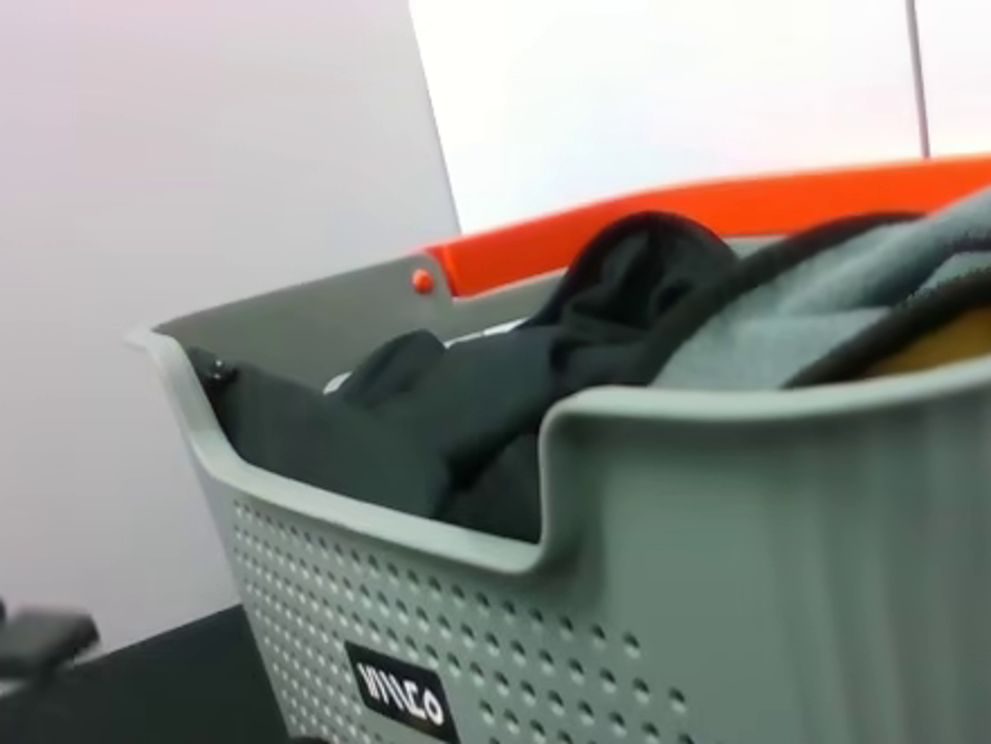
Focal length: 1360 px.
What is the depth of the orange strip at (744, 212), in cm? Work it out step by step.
Physical size: about 2.5 cm
Edge pixels: (738, 179), (748, 234)
Apparent size = sqrt((748 - 738)^2 + (234 - 179)^2) = 56 px
Distance = focal length * physical size / apparent size = 1360 * 2.5 / 56 = 60.7 cm
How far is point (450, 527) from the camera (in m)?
0.314
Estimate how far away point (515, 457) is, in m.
0.297
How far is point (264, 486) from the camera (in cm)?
38.1
